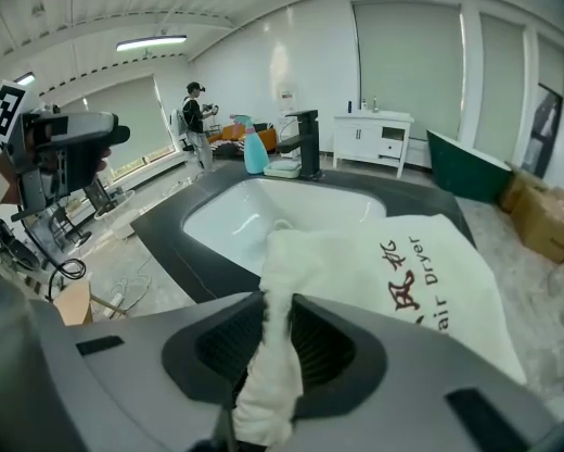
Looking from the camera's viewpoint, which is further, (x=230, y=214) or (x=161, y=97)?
(x=161, y=97)

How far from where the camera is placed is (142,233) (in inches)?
13.64

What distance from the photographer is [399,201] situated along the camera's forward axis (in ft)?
1.043

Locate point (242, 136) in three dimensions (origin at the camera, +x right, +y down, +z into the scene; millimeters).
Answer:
(-826, -1869, 3091)

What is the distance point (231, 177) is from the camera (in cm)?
54.6

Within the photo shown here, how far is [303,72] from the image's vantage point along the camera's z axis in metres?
2.031

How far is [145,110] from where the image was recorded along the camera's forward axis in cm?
274.9

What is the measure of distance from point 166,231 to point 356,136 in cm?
231.6

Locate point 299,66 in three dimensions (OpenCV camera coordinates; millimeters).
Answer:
(307, -2574, 1989)

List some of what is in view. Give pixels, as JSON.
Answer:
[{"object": "cream cloth bag", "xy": [417, 288]}]

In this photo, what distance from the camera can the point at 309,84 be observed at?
211.6 cm

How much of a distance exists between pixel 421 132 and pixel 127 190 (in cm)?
592.1

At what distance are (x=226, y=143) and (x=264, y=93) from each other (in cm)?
129.2

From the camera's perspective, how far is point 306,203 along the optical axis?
1.456ft

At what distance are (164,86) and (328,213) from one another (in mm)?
5162

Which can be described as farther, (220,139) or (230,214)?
(220,139)

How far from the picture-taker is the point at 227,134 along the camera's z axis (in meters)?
3.447

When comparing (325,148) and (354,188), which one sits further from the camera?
(325,148)
